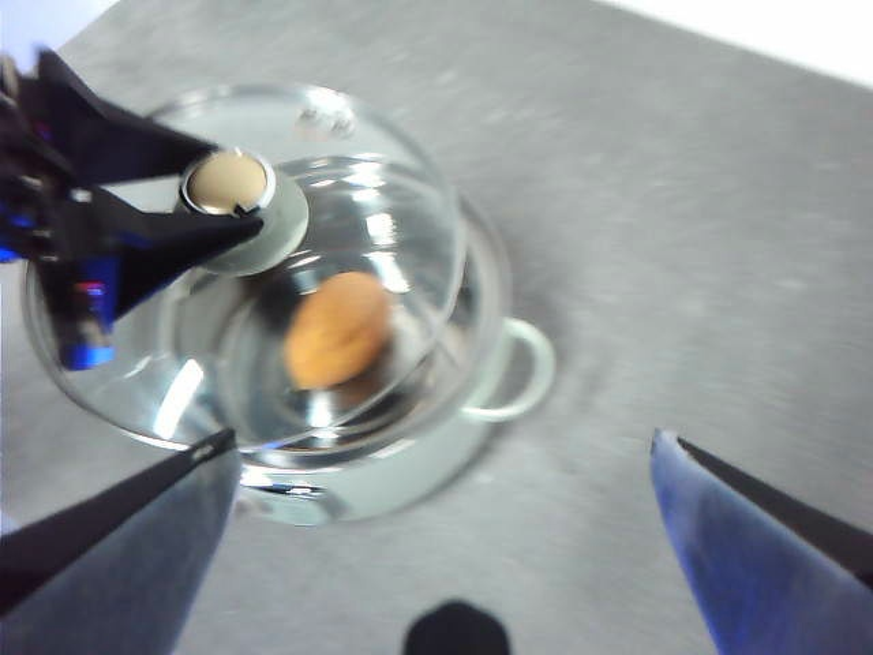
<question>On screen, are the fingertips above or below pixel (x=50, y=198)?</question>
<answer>In the image, the fingertips are below pixel (x=50, y=198).</answer>
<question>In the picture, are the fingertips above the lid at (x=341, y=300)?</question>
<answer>No.</answer>
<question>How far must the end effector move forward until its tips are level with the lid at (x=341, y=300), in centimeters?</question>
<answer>The lid at (x=341, y=300) is 28.7 cm ahead.</answer>
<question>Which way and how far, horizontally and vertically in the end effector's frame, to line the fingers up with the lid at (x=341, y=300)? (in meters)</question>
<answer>It's 0.072 m left and 0.065 m down in the gripper's frame.</answer>
